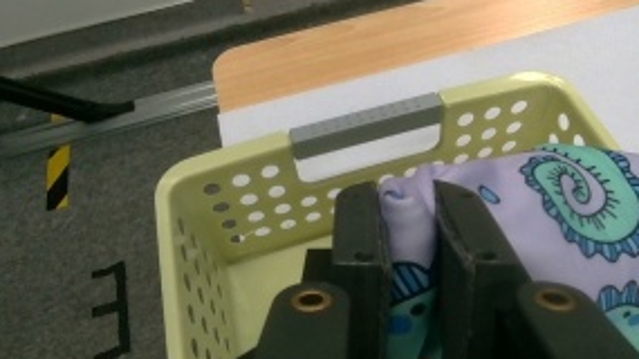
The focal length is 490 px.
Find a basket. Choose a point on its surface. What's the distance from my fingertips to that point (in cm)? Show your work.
Where the fingertips would meet: at (396, 227), depth: about 11.4 cm
Basket: at (243, 216), depth: about 26.3 cm
Ahead = object depth - fingertip depth = 26.3 - 11.4 = 14.9 cm
Right of the fingertips: about -7.0 cm
Down from the fingertips: about 0.4 cm
Distance = sqrt(ahead^2 + right^2 + down^2) = sqrt(14.9^2 + (-7.0)^2 + 0.4^2) = 16.5 cm
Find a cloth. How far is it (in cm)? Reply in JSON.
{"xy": [577, 203], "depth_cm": 12.9}
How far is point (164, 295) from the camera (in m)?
0.20
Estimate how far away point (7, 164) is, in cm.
111.7
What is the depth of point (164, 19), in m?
1.32
